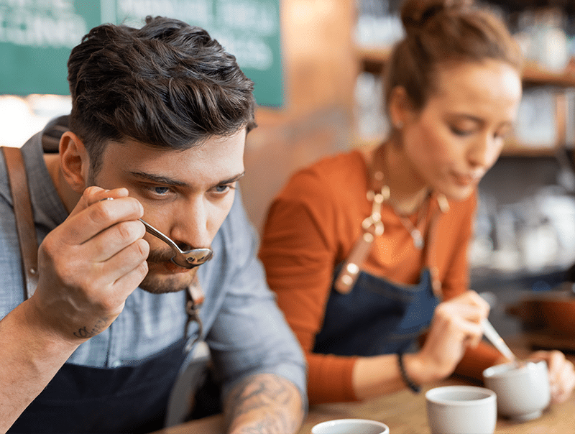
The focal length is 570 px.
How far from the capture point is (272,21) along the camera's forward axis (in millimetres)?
2035

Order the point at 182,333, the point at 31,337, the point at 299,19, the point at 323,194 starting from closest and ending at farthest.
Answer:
the point at 31,337
the point at 182,333
the point at 323,194
the point at 299,19

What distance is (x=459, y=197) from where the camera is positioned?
1.39 meters

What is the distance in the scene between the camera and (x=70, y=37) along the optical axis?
1.63 metres

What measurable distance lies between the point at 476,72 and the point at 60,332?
107cm

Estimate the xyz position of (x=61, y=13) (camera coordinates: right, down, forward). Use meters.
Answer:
(-0.65, -0.58, 1.61)

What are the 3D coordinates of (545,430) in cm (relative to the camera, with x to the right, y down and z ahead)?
(44, 36, 96)

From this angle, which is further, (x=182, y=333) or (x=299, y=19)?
(x=299, y=19)

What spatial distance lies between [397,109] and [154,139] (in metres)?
0.90

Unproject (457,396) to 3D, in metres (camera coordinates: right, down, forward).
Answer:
(0.28, 0.29, 0.92)

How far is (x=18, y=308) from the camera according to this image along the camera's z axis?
0.72m

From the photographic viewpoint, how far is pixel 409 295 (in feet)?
4.77

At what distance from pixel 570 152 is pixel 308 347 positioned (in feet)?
8.10

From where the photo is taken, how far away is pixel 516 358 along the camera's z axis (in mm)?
1385

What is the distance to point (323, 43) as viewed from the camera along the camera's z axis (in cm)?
212

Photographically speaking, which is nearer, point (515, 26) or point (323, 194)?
point (323, 194)

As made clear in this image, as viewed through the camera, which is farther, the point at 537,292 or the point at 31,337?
the point at 537,292

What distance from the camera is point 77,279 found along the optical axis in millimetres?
667

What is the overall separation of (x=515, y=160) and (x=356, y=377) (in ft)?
8.72

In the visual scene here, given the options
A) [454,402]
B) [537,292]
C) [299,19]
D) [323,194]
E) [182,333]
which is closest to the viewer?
[454,402]

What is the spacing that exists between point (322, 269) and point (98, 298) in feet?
2.40

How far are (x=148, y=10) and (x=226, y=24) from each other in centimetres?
28

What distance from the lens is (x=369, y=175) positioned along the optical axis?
1.50 meters
